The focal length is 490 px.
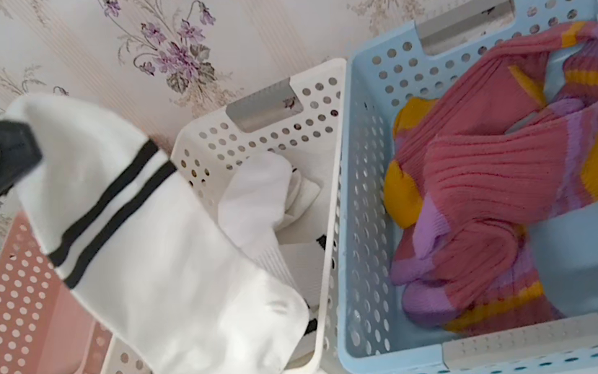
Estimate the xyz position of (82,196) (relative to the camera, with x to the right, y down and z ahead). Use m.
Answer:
(-0.097, 0.006, 0.230)

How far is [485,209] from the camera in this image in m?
0.320

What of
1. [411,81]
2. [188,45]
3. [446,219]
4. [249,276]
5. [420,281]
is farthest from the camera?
[188,45]

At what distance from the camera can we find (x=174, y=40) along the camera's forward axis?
0.564 meters

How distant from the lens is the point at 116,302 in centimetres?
24.2

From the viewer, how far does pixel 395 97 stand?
1.593 ft

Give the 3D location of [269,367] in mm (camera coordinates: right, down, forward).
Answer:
(-17, 101, 277)

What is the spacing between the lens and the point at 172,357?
260mm

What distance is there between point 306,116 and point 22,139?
338 millimetres

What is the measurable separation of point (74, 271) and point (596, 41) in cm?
36.9

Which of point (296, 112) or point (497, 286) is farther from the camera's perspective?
point (296, 112)

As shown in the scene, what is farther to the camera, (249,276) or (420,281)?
(420,281)

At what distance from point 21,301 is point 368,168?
47.5 cm

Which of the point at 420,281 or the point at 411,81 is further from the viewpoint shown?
the point at 411,81

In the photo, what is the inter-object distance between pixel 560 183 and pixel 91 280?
11.40 inches

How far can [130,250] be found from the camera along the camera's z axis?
241 mm

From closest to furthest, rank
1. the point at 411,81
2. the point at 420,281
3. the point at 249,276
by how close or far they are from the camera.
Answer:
1. the point at 249,276
2. the point at 420,281
3. the point at 411,81

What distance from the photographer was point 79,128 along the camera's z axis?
0.755 ft

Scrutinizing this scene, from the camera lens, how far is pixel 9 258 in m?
0.633

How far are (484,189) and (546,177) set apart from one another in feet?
0.135

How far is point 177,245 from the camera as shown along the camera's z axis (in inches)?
9.81

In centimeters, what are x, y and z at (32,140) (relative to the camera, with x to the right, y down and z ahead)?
(-10.7, -1.5, 21.1)

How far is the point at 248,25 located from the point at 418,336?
35.1cm
